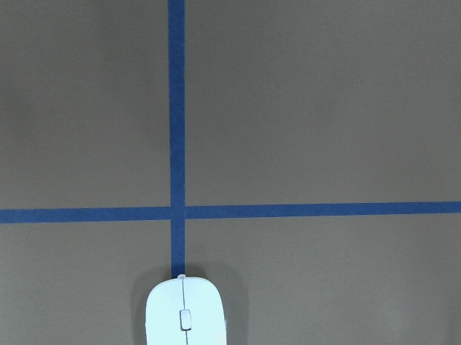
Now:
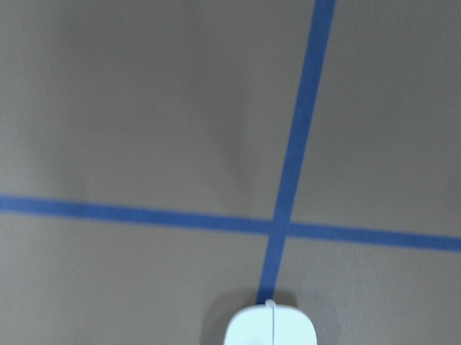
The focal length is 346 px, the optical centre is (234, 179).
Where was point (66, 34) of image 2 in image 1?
out of view
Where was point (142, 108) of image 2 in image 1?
[58, 155]
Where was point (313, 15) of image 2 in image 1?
[173, 72]
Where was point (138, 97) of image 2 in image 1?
[53, 146]
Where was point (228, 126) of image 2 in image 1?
[126, 159]
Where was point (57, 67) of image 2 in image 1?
out of view
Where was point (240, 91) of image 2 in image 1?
[130, 132]
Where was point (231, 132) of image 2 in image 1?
[130, 163]
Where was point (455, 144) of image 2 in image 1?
[304, 149]
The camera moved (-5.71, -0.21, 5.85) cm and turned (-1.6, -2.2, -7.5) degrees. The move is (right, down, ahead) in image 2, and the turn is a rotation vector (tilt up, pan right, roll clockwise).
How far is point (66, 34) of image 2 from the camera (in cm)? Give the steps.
In image 1: out of view, so can't triangulate
Depth: about 15.5 cm
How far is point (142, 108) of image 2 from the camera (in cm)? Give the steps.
In image 1: (58, 155)
Lens distortion: small
Without the rotation = (58, 155) rotated by (1.6, 2.2, 7.5) degrees = (79, 124)
Disparity in x = 79 - 142 = -63 px
Pixels from centre = 79 - 234 = -155 px
Depth = (focal length * move right - pixels from centre * move ahead) / disparity = (346 * (-5.71) - (-155) * 5.85) / (-63) = (-1975.66 - (-906.75)) / (-63) = -1068.91 / (-63) = 17.0 cm
